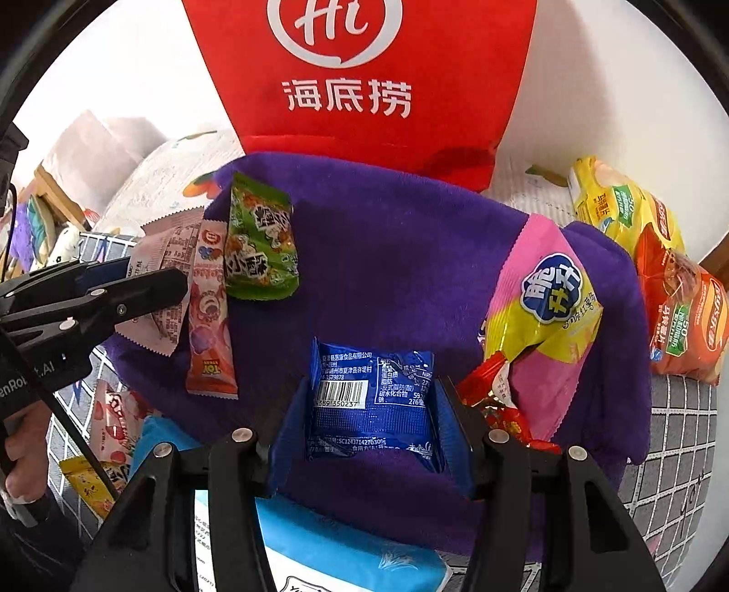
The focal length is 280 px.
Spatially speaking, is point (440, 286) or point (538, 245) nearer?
point (538, 245)

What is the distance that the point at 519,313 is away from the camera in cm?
12.4

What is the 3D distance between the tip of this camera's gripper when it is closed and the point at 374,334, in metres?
0.046

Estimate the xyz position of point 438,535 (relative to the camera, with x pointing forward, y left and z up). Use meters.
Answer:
(0.117, -0.039, -0.127)

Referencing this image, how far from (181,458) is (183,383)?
0.371ft

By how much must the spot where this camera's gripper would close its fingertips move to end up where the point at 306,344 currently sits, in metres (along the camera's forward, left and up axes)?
(0.038, 0.040, 0.016)

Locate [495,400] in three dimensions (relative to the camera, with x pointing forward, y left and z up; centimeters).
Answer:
(11.8, -5.9, -4.3)

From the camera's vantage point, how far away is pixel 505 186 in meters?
0.231

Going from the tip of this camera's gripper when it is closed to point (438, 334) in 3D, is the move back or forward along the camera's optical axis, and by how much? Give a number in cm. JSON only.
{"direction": "forward", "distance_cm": 3.8}

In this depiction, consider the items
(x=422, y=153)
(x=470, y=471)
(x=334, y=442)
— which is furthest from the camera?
(x=422, y=153)

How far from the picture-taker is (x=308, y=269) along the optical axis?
0.189 meters

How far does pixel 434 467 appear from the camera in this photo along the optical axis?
0.091 meters

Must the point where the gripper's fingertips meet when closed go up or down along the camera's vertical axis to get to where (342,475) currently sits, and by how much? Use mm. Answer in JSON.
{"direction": "down", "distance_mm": 54}

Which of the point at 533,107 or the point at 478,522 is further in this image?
the point at 533,107

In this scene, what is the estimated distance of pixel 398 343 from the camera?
16.6 cm

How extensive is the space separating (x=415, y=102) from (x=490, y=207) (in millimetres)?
87

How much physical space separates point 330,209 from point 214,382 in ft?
0.491

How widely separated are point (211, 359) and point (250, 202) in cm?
9.9

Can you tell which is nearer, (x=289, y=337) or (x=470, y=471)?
(x=470, y=471)

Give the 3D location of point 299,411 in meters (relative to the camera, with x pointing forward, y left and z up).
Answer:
(0.096, 0.026, -0.037)

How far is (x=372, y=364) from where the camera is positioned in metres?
0.111

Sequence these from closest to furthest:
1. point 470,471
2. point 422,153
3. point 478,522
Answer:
point 470,471 → point 478,522 → point 422,153

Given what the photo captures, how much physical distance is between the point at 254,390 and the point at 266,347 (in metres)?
0.029

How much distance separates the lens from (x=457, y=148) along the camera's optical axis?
164 millimetres

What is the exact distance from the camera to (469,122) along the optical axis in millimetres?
143

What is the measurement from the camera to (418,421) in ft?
0.312
